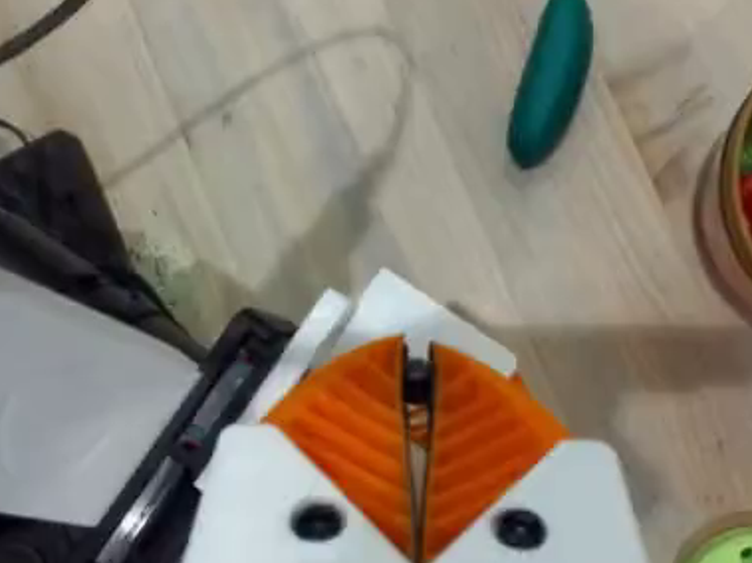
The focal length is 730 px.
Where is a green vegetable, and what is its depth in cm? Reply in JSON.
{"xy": [552, 76], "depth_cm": 36.1}
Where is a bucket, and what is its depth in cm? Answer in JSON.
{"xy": [731, 213], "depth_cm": 29.8}
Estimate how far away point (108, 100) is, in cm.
43.2
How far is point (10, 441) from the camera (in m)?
0.178
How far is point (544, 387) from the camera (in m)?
0.396
